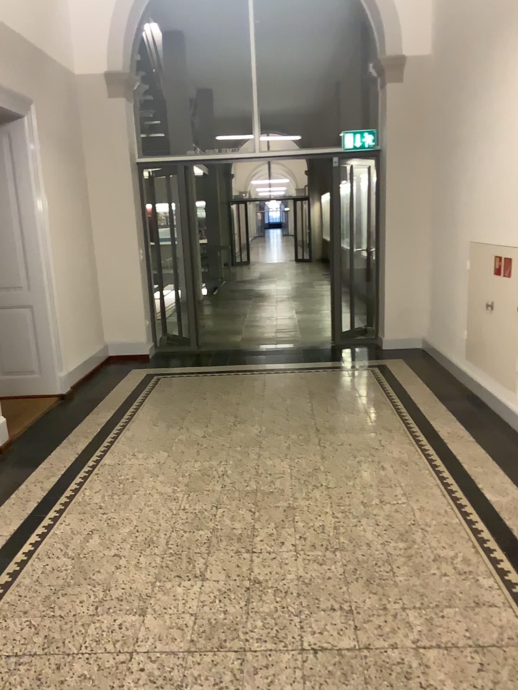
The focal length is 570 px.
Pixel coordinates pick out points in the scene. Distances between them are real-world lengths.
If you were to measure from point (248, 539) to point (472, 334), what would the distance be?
2941 mm

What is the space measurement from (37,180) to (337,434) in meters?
3.21

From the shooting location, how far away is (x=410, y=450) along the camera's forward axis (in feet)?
11.8

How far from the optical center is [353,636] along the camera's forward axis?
204 cm

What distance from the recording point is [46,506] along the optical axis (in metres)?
3.05

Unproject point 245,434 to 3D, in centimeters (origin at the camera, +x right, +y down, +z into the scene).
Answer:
(-9, 68, 400)

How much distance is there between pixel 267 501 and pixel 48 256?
3.03 meters

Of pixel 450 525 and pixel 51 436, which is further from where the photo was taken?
pixel 51 436

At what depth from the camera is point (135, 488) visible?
3.24 metres

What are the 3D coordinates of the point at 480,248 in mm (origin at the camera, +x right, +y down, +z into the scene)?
(1754, -706, 4504)

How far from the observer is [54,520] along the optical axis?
2.92 m

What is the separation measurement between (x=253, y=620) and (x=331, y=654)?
33 centimetres

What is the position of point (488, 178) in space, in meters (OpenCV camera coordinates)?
(1.73, -1.20, 4.28)

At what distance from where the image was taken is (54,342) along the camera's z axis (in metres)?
4.89

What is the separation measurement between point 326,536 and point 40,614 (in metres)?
1.26

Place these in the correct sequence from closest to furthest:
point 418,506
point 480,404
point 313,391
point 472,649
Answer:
point 472,649
point 418,506
point 480,404
point 313,391

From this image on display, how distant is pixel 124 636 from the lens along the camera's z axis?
209 centimetres

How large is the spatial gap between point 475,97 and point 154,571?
4024mm

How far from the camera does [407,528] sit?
271 cm

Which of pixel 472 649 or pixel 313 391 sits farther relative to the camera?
pixel 313 391

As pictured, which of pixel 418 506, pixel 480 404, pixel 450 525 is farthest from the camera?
pixel 480 404

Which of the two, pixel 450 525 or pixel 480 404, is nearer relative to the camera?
pixel 450 525

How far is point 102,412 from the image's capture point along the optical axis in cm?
454
